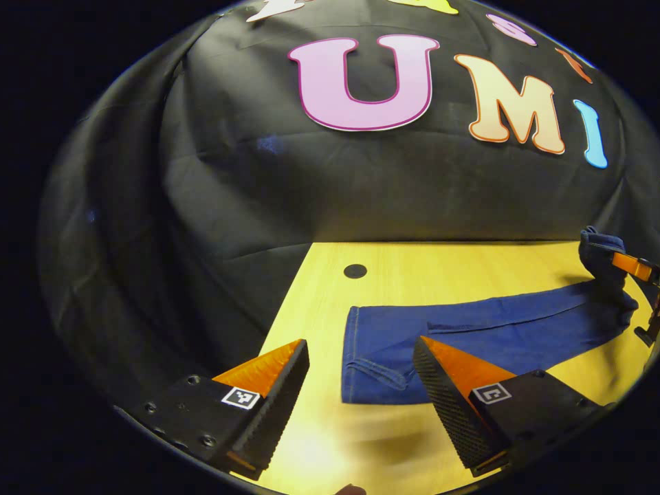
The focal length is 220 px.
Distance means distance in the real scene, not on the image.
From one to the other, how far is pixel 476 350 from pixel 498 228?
0.413m

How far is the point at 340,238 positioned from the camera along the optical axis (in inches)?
22.38

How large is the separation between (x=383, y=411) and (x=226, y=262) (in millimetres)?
586

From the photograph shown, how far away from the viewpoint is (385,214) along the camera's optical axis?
0.505 meters

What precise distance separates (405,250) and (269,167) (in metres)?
0.394

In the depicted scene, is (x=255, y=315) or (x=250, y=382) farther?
(x=255, y=315)

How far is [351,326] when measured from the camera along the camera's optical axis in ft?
1.127

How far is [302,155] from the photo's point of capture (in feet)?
1.411

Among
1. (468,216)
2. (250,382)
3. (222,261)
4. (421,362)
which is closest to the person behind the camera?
(250,382)

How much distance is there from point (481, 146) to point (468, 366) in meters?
0.485

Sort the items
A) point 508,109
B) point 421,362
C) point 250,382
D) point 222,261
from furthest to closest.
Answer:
point 222,261 → point 508,109 → point 421,362 → point 250,382

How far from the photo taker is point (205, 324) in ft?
1.925

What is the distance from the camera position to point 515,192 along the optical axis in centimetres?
38.9

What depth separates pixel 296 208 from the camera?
0.523 metres

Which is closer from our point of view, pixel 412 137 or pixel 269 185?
pixel 412 137

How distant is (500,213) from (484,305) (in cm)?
30.5

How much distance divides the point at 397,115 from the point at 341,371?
51.6 cm

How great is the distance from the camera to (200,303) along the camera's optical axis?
1.914ft

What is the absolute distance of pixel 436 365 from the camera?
0.307 feet

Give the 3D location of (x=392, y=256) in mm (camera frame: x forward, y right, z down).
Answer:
(507, 147, 23)

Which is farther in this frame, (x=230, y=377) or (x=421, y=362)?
(x=421, y=362)

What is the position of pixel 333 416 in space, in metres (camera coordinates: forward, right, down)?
(0.206, -0.006, 0.248)

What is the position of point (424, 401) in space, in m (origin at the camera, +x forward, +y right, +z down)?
(0.190, 0.108, 0.219)
